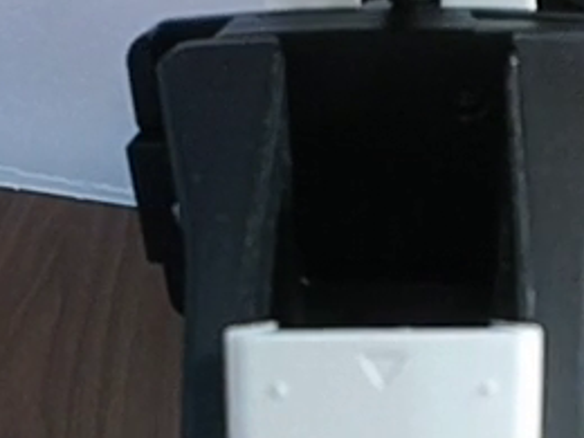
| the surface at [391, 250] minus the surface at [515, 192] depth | 4.7 cm. |
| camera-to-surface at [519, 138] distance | 9.6 cm. |
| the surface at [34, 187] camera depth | 59.8 cm. |
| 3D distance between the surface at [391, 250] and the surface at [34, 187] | 51.5 cm. |
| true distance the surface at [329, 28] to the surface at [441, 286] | 5.2 cm. |
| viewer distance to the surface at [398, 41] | 11.6 cm. |
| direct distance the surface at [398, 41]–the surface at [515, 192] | 3.7 cm. |
